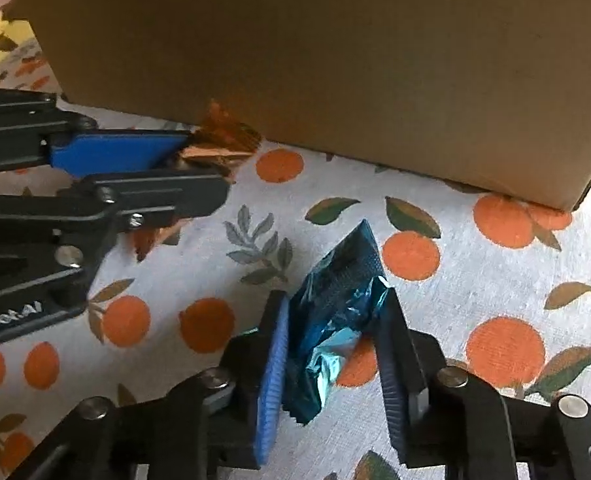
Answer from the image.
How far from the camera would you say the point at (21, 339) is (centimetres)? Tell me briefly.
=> The estimated depth of the point at (21, 339) from the camera is 14.0 cm.
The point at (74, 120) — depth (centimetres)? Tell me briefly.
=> The point at (74, 120) has a depth from the camera of 13.1 cm.
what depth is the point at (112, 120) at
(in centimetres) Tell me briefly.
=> In camera coordinates, the point at (112, 120) has a depth of 21.4 cm.
